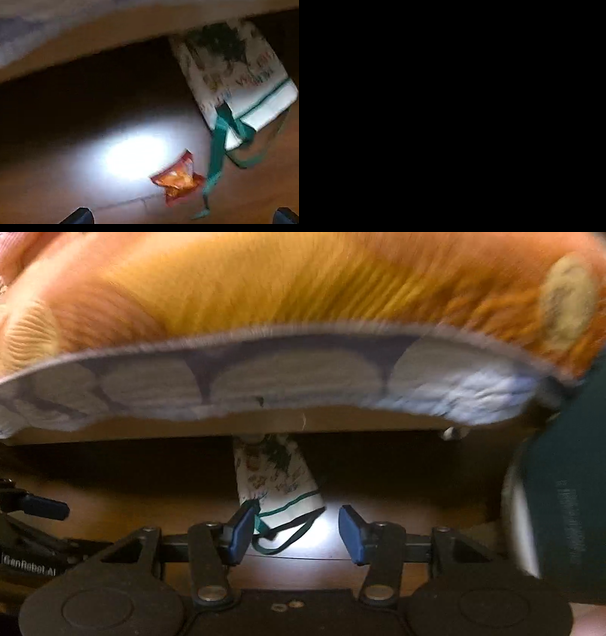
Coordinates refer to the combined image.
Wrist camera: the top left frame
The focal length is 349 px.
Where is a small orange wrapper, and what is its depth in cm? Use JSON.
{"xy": [178, 180], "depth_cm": 43.0}
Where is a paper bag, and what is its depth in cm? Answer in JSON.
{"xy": [236, 75], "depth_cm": 43.5}
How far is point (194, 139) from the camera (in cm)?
43.8
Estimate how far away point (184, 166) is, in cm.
43.1
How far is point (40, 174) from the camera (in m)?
0.431
